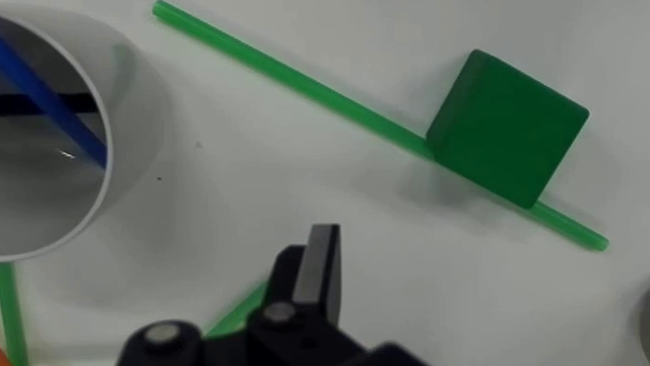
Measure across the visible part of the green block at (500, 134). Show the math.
Actual size: about 4.9 cm
Endpoints: (475, 182), (532, 78)
Size in the image = sqrt((532 - 475)^2 + (182 - 78)^2) = 119 px
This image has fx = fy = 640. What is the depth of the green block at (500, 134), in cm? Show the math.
Depth = focal length * actual size / size in the image = 640 * 4.9 / 119 = 26.4 cm
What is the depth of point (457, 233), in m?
0.333
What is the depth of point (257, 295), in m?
0.338
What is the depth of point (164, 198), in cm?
32.6
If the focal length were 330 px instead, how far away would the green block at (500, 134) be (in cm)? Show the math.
Depth = focal length * actual size / size in the image = 330 * 4.9 / 119 = 13.6 cm
